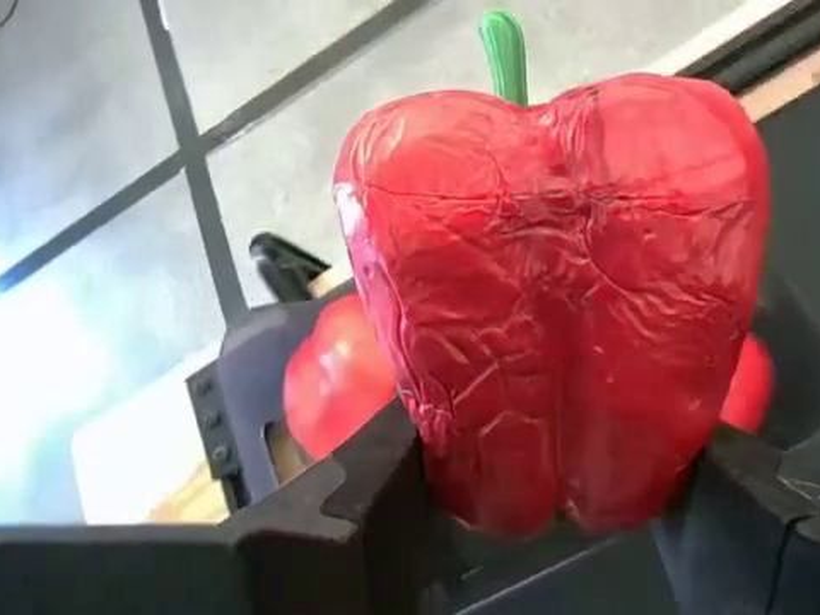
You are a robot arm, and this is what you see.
Input: If the gripper picked up the bright red bell pepper, would it bring it closer to the camera or farther from the camera to place it at the dark grey basket at pixel (241, 402)?
A) closer B) farther
Output: B
Input: Given a 90mm finger opening, is the bright red bell pepper narrow enough?
A) No B) Yes
Output: B
Input: On screen, relative to the dark grey basket at pixel (241, 402), is the bright red bell pepper up or down?
A) down B) up
Output: B
Input: The dark grey basket at pixel (241, 402): which way does the bright red bell pepper have to move to get there, right or left?
A) right B) left
Output: B
